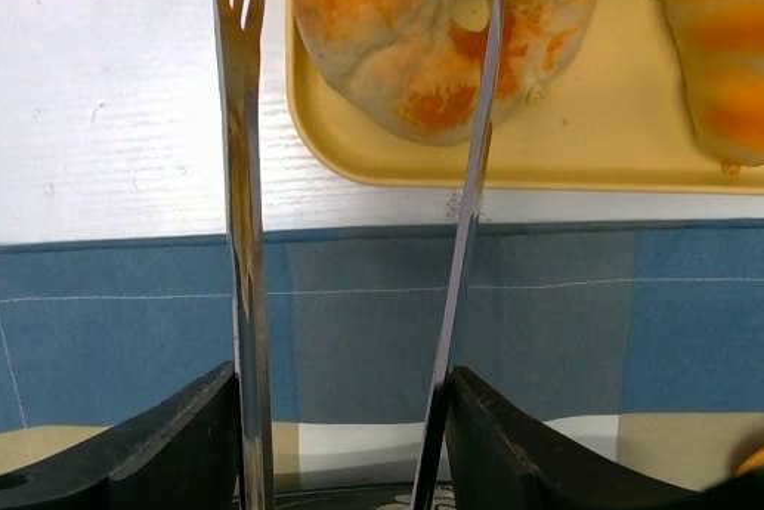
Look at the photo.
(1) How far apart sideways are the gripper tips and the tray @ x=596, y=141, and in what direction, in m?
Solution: About 0.091 m right.
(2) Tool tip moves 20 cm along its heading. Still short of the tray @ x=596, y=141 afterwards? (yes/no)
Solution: no
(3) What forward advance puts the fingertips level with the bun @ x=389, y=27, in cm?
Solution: 9.4 cm ahead.
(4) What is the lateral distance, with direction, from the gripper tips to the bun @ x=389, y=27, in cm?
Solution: Something like 1.1 cm right.
